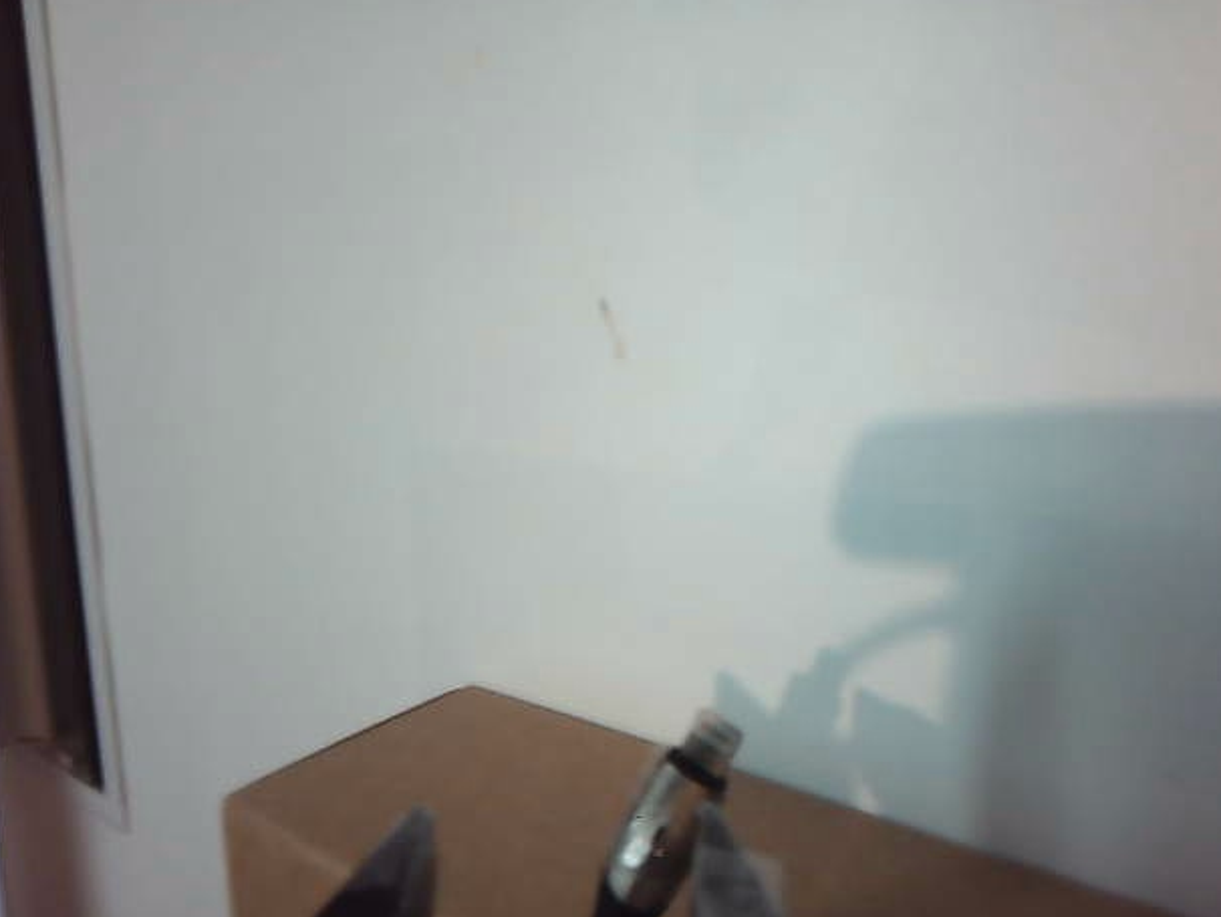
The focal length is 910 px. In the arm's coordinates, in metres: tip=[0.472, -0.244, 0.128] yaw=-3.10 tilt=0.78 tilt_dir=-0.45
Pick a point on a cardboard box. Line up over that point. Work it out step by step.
Cardboard box: pixel (526, 784)
Spot straight below the gripper: (931, 637)
Offset right in the image ≈ -0.066 m
Offset up in the image ≈ -0.037 m
Image right, in the arm's axes = (cos(yaw), sin(yaw)) = (cos(-3.10), sin(-3.10)) = (-0.999, -0.042)
Image up, in the arm's axes = (-sin(yaw), cos(yaw)) = (0.042, -0.999)
Move = offset right × image right + offset up × image up = -0.066 × (-0.999, -0.042) + (-0.037) × (0.042, -0.999) = (0.064, 0.040) m
Target = tip + move = (0.472, -0.244) + (0.064, 0.040) = (0.536, -0.204) m
Length of the move = √(0.064² + 0.040²) = 0.075 m
Lined up already (within 0.02 m)? 0.075 ≥ 0.02, so no
